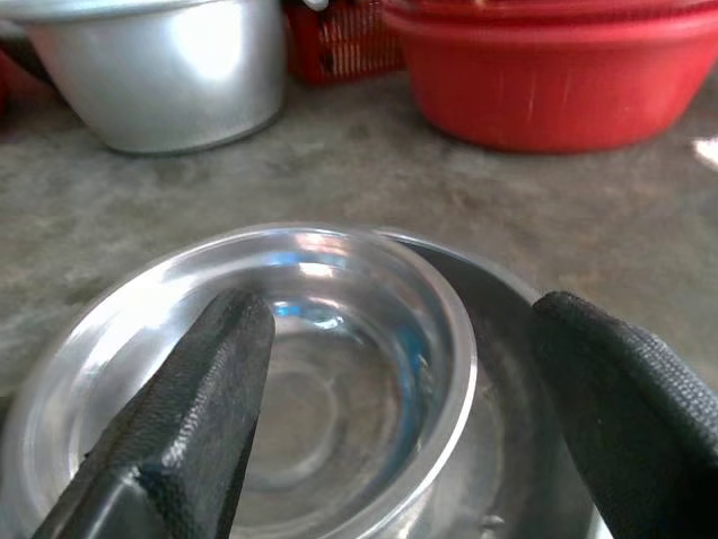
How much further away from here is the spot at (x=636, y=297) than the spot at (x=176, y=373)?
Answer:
It's 6 inches deeper.
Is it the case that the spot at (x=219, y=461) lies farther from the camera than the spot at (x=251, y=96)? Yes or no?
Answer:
no
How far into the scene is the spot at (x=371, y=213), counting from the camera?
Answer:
Its depth is about 11 inches.
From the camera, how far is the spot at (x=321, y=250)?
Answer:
The spot at (x=321, y=250) sits about 7 inches away.
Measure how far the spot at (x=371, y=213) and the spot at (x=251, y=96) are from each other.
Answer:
Roughly 7 inches.
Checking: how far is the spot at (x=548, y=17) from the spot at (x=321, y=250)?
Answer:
Roughly 7 inches.
